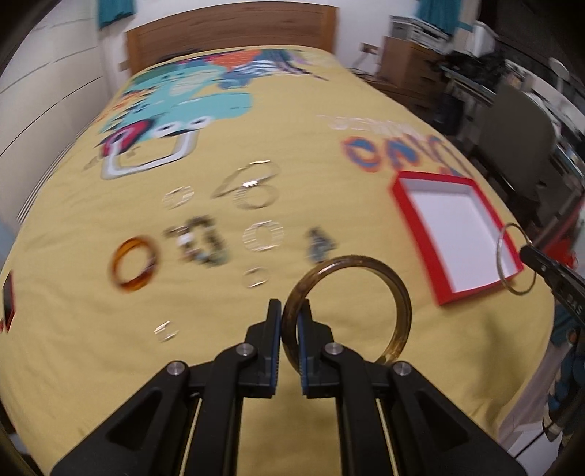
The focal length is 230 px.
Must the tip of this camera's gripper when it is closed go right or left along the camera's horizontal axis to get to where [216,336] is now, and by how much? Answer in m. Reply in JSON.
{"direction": "left", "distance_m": 0.074}

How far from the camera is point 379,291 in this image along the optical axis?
0.785 feet

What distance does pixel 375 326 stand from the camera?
21.6 centimetres

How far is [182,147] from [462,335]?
56.2 centimetres

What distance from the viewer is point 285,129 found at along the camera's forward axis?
0.430m

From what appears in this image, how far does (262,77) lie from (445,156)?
2.496 ft

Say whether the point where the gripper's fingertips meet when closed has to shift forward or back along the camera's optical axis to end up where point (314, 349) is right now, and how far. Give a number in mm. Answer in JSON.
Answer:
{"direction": "back", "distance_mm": 52}

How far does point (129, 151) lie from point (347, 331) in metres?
0.576

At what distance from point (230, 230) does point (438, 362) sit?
0.299 metres

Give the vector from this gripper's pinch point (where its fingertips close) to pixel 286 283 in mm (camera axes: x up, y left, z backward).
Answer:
(-6, 3, -112)

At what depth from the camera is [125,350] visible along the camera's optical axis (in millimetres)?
187

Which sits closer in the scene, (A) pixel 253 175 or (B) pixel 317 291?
(B) pixel 317 291

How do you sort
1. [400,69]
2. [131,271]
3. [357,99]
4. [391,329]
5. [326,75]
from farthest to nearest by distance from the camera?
[400,69]
[326,75]
[357,99]
[131,271]
[391,329]

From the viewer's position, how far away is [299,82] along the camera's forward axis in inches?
27.89

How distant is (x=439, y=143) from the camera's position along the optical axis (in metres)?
0.481

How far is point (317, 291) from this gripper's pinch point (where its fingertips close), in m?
0.112

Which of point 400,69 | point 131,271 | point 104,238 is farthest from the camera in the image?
point 400,69

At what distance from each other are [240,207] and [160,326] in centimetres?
18.4

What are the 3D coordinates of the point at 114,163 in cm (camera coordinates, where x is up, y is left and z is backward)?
(19.4, 40.7, -38.0)

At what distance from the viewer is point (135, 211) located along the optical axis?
29.4 cm

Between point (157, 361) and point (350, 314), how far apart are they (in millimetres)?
215

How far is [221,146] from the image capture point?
1.261 feet

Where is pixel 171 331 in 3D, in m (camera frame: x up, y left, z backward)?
(-0.092, 0.128, -0.207)

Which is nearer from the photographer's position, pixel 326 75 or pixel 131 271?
pixel 131 271

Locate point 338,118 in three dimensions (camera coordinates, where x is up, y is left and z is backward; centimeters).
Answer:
(32.6, -12.4, -49.4)

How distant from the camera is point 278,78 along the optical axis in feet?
2.412

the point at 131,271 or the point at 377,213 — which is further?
the point at 377,213
